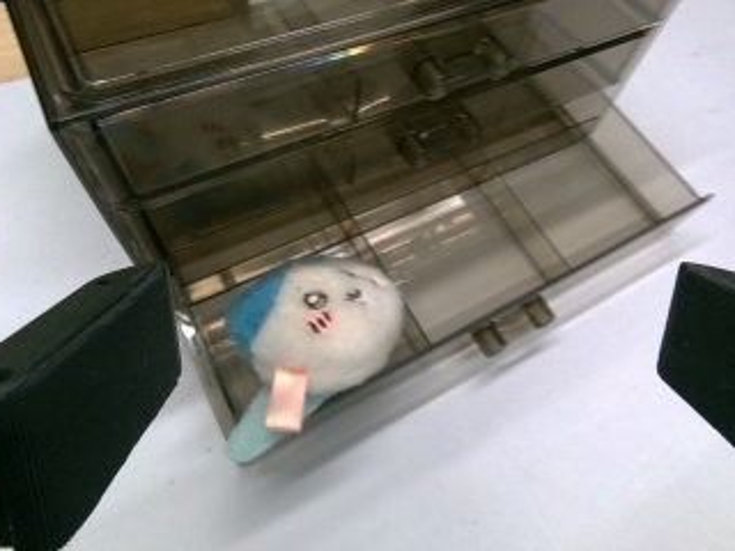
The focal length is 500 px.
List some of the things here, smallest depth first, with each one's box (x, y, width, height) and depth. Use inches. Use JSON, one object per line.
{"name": "white blue plush toy", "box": [225, 257, 179, 207], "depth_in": 6.2}
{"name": "transparent gray drawer organizer", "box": [9, 0, 692, 432], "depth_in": 10.0}

